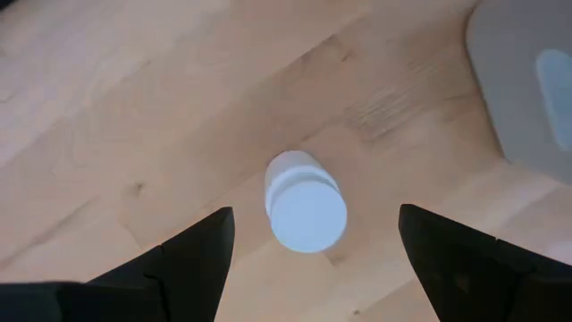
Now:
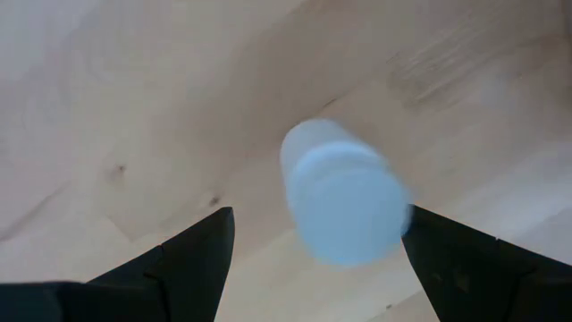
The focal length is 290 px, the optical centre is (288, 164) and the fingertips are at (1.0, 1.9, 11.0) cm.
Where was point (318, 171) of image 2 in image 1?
[286, 184]
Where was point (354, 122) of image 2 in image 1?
[323, 155]
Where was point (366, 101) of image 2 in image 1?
[332, 139]
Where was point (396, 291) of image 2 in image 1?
[362, 296]
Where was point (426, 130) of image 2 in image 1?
[379, 162]
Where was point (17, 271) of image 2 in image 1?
[43, 271]
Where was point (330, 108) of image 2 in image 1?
[305, 143]
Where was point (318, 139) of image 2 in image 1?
[291, 163]
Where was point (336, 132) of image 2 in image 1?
[306, 160]
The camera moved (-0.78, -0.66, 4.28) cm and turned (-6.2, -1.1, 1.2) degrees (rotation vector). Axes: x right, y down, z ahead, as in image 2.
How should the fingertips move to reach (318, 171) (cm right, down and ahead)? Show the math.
Same point in image 1: (286, 184)
Lens distortion: small
Without the rotation = (286, 184) rotated by (6.2, 1.1, -1.2) degrees = (292, 153)
Parallax in x = 292 - 318 = -26 px
Pixels from centre = 292 - 288 = 4 px
Depth = (focal length * move right - pixels from centre * move ahead) / parallax = (290 * (-0.78) - 4 * 4.28) / (-26) = (-226.2 - 17.12) / (-26) = -243.32 / (-26) = 9.4 cm
Right of the camera = (x - centre x) * depth / focal length = (318 - 288) * 9.4 / 290 = 1.0 cm
Down from the camera = (y - centre y) * depth / focal length = (171 - 164) * 9.4 / 290 = 0.2 cm
From the fingertips = (right, down, depth) - fingertips = (1.0, 0.2, 9.4) - (1.0, 1.9, 11.0) = (0.0, -1.7, -1.6) cm
Between the fingers? no
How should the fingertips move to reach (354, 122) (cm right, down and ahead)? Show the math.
Same point in image 1: (323, 155)
Lens distortion: small
Without the rotation = (323, 155) rotated by (6.2, 1.1, -1.2) degrees = (328, 122)
Parallax in x = 328 - 354 = -26 px
Pixels from centre = 328 - 288 = 40 px
Depth = (focal length * move right - pixels from centre * move ahead) / parallax = (290 * (-0.78) - 40 * 4.28) / (-26) = (-226.2 - 171.2) / (-26) = -397.4 / (-26) = 15.3 cm
Right of the camera = (x - centre x) * depth / focal length = (354 - 288) * 15.3 / 290 = 3.5 cm
Down from the camera = (y - centre y) * depth / focal length = (122 - 164) * 15.3 / 290 = -2.2 cm
From the fingertips = (right, down, depth) - fingertips = (3.5, -2.2, 15.3) - (1.0, 1.9, 11.0) = (2.5, -4.1, 4.3) cm
Between the fingers? no
